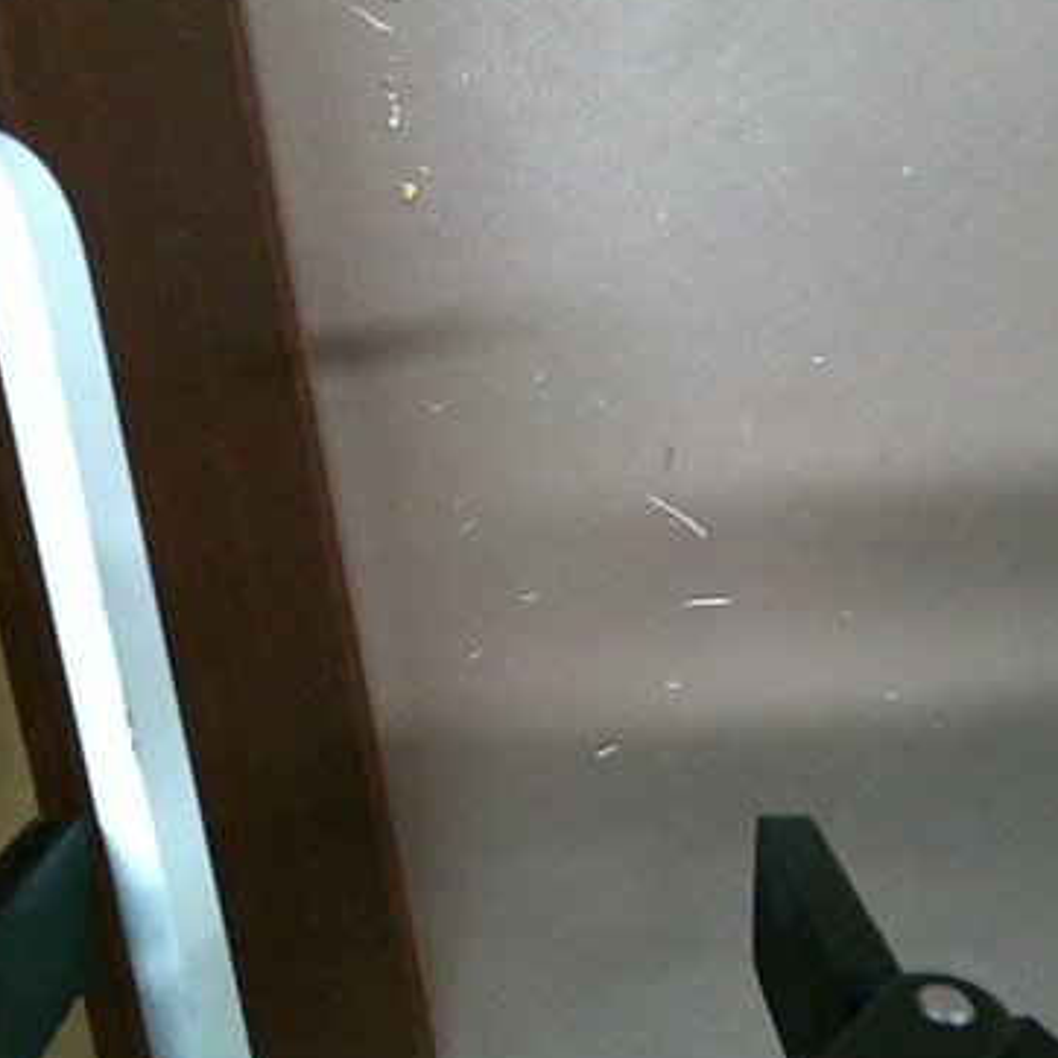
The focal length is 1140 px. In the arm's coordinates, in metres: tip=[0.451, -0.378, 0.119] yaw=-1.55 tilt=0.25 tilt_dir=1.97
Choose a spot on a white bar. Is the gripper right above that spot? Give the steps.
White bar: at (100, 659)
Where the gripper would land: (567, 592)
Error right in the picture ≈ -0.030 m
Error up in the picture ≈ 0.041 m, after correcting for the viewing angle (in raw pixels, the point is below the landing spot)
Picture right, in the arm's axes = (cos(yaw), sin(yaw)) = (cos(-1.55), sin(-1.55)) = (0.021, -1.000)
Picture up, in the arm's axes = (-sin(yaw), cos(yaw)) = (1.000, 0.021)
Move = error right * picture right + error up * picture up = -0.030 * (0.021, -1.000) + 0.041 * (1.000, 0.021) = (0.040, 0.031) m
New position = tip + move = (0.451, -0.378) + (0.040, 0.031) = (0.491, -0.347) m
Length of the move = sqrt(0.040^2 + 0.031^2) = 0.051 m
Lined up (within 0.02 m)? 0.051 >= 0.02, so no
